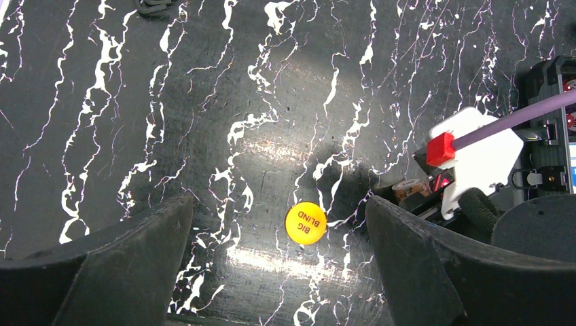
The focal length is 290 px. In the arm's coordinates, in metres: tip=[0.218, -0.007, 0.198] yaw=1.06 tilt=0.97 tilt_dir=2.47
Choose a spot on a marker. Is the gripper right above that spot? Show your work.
Marker: pixel (305, 222)
Where the gripper would land: (242, 193)
Offset right in the picture ≈ 0.071 m
Offset up in the picture ≈ -0.033 m
Picture right, in the arm's axes = (cos(yaw), sin(yaw)) = (cos(1.06), sin(1.06)) = (0.489, 0.872)
Picture up, in the arm's axes = (-sin(yaw), cos(yaw)) = (-0.872, 0.489)
Move = offset right × picture right + offset up × picture up = 0.071 × (0.489, 0.872) + (-0.033) × (-0.872, 0.489) = (0.063, 0.046) m
New position = tip + move = (0.218, -0.007) + (0.063, 0.046) = (0.281, 0.039) m
Length of the move = √(0.063² + 0.046²) = 0.078 m
Lined up (within 0.02 m)? 0.078 ≥ 0.02, so no
